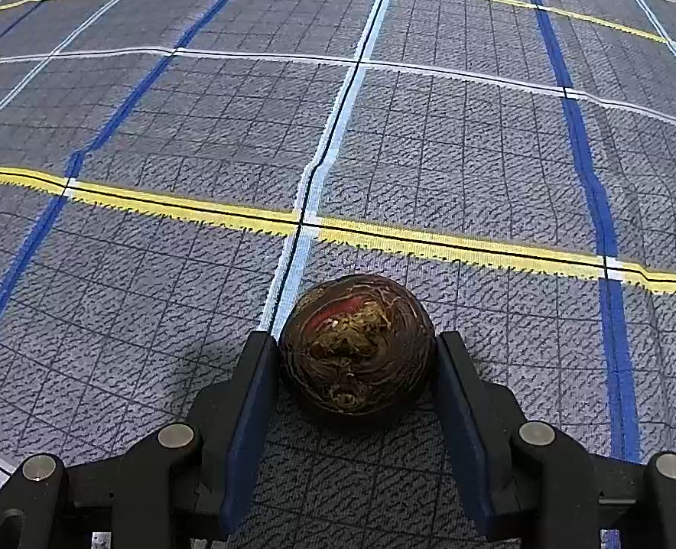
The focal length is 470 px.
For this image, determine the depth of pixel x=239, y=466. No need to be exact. Pixel x=239, y=466 sits about 0.08m away.
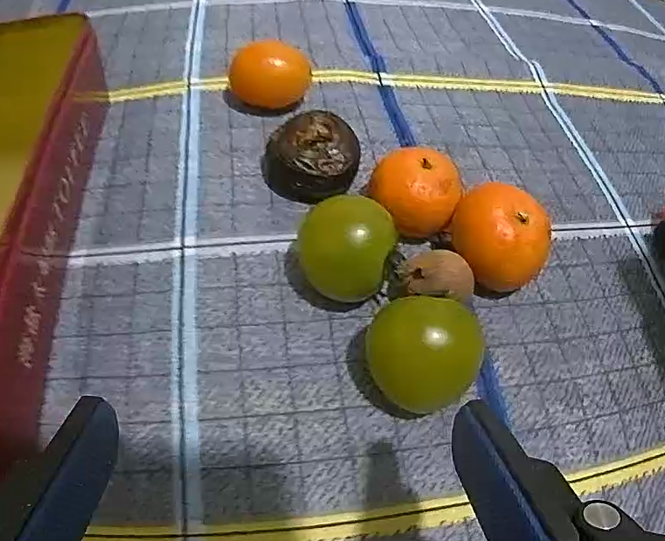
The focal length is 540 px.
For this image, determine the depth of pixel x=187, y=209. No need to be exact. Pixel x=187, y=209 sits about 0.22m away.
